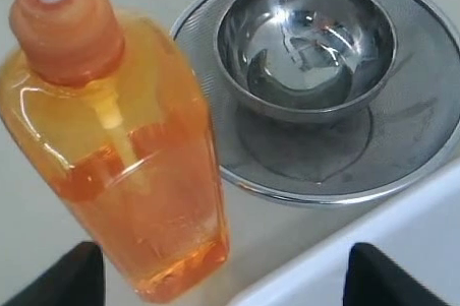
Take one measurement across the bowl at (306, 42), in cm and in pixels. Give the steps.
True span ≈ 13.5 cm
Opposite edges: (216, 49), (395, 49)
Apparent span = 395 − 216 = 179 px
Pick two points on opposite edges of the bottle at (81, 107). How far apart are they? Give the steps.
True span ≈ 7.7 cm
Opposite edges: (24, 152), (170, 38)
Apparent span = √((170 − 24)² + (152 − 38)²) = 185 px
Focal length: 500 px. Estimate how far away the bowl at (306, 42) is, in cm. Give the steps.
Distance from the camera = focal length × true span / apparent span = 500 × 13.5 / 179 = 37.7 cm
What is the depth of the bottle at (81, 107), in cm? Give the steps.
Distance from the camera = focal length × true span / apparent span = 500 × 7.7 / 185 = 20.8 cm
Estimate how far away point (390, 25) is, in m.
0.386
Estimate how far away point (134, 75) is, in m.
0.201
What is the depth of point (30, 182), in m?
0.398
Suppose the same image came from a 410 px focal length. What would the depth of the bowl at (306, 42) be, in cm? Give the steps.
Distance from the camera = focal length × true span / apparent span = 410 × 13.5 / 179 = 30.9 cm
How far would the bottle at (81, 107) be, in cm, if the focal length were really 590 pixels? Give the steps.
Distance from the camera = focal length × true span / apparent span = 590 × 7.7 / 185 = 24.6 cm
